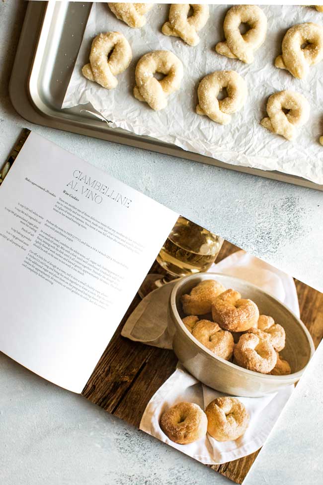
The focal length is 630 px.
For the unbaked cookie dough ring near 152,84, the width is 4.4 cm.
